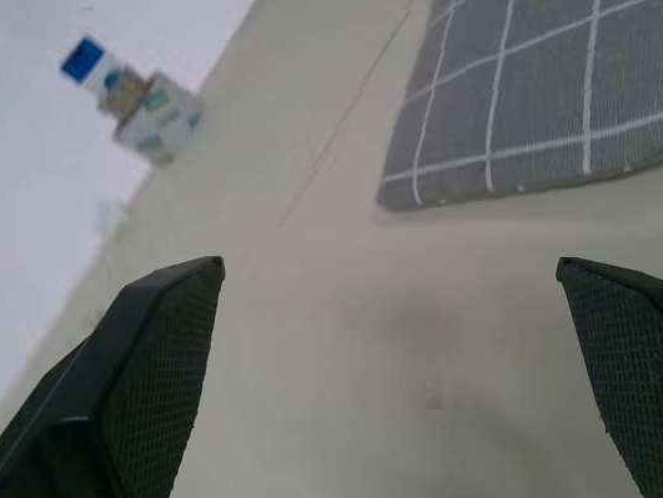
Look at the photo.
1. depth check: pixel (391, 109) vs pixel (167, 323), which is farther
Pixel (391, 109)
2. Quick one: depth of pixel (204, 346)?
9.3 centimeters
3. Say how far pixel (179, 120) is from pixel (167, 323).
50.1 centimeters
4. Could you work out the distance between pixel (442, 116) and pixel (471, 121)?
1.9 centimeters
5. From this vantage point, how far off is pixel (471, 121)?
18.4 centimeters
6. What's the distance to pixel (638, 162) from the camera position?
13.3 centimeters
